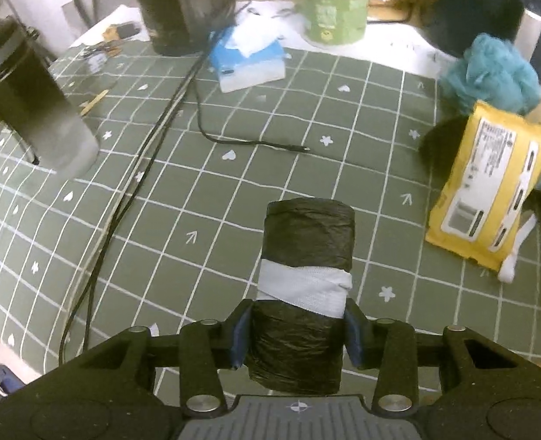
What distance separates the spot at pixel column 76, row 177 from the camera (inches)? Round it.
Roughly 14 in.

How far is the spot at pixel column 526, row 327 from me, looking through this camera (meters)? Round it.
That's 0.22 m.

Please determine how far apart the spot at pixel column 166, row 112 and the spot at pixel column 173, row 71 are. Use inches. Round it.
About 4 in.

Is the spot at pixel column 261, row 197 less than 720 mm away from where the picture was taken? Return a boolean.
true

